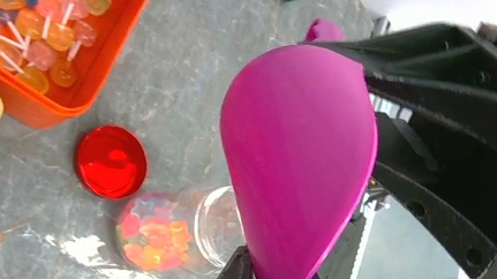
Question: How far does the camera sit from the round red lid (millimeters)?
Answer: roughly 397 mm

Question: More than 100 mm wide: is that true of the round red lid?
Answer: no

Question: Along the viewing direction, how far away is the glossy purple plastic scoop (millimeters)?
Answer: roughly 123 mm

